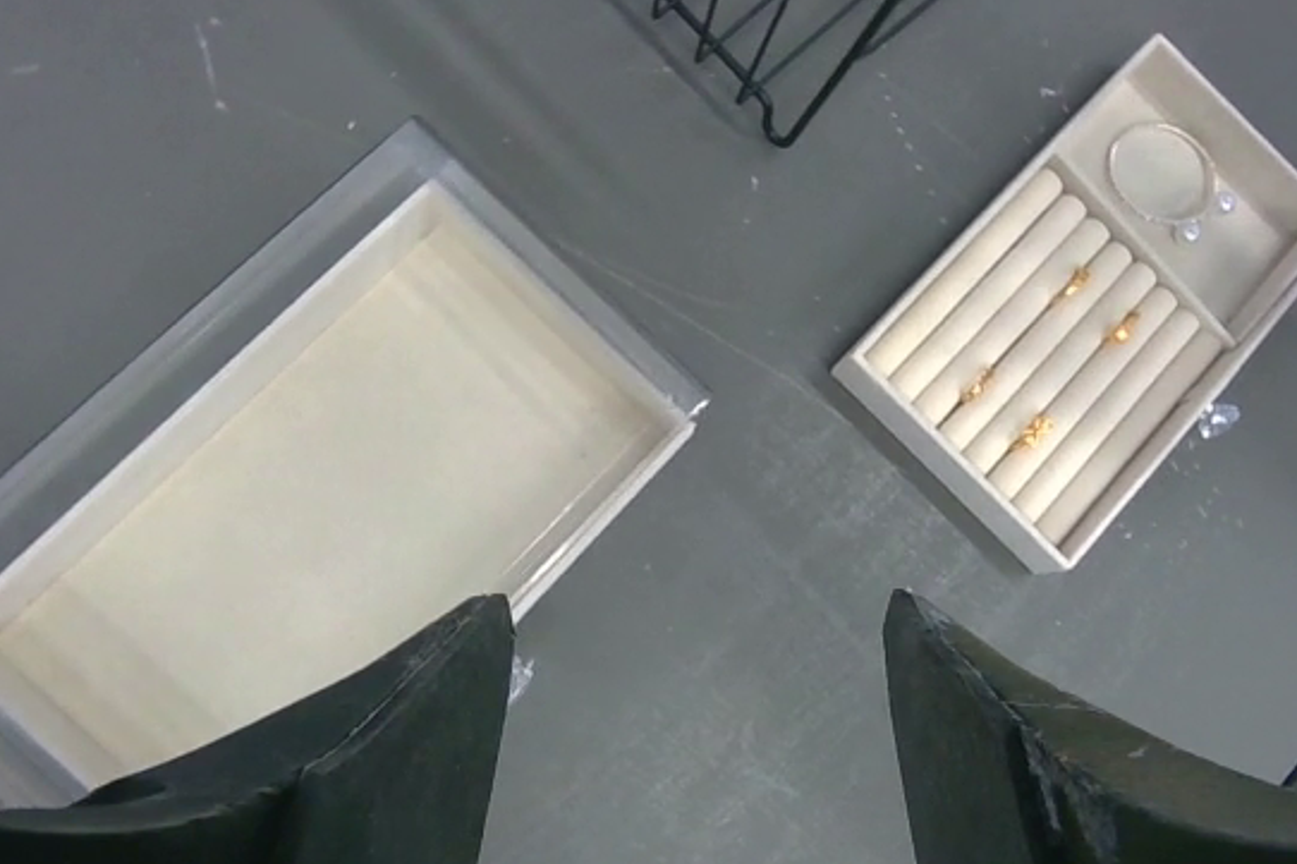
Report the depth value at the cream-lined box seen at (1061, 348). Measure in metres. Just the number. 0.426
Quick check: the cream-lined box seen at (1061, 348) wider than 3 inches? yep
